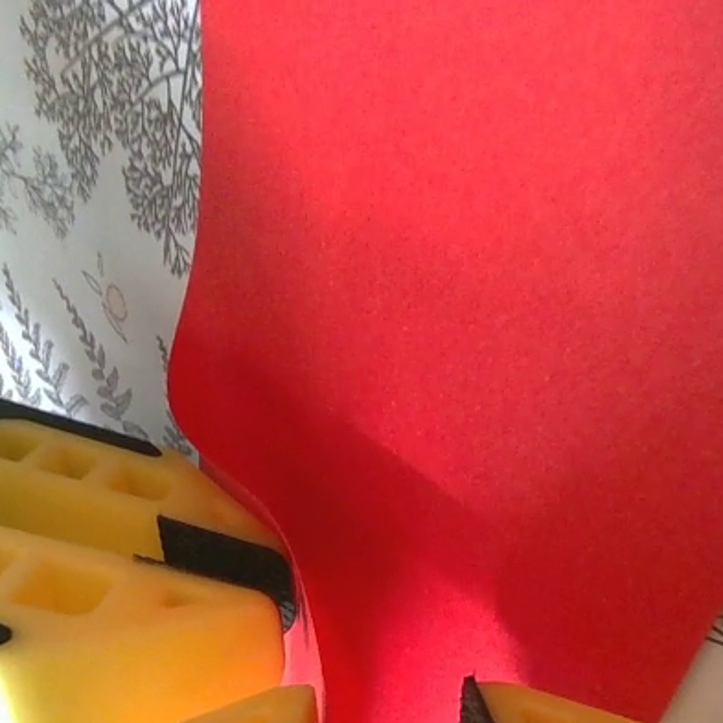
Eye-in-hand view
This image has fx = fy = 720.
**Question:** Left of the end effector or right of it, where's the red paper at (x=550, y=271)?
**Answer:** right

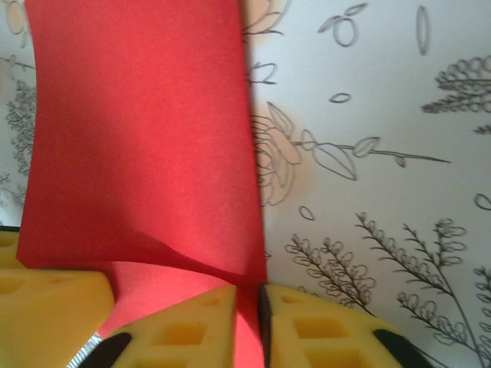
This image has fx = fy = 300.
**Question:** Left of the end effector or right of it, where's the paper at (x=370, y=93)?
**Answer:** right

